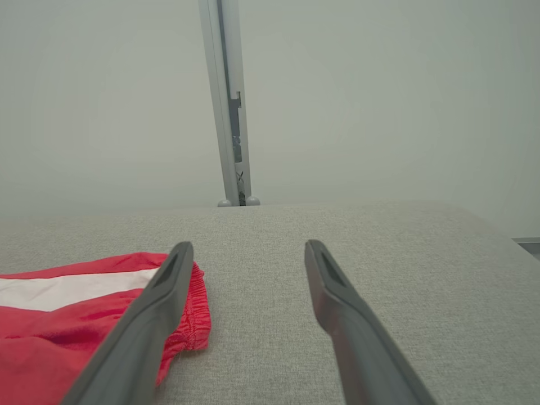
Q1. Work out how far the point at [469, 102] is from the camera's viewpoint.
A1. 67.0 centimeters, roughly.

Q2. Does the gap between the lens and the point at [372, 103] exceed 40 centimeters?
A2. Yes.

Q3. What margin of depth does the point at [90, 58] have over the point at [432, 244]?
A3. It's 24.6 centimeters farther away.

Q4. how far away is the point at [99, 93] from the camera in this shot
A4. 61.6 centimeters from the camera.

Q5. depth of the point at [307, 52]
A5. About 61.2 centimeters from the camera.

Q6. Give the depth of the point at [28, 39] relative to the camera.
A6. The camera is 55.5 centimeters from the point at [28, 39].

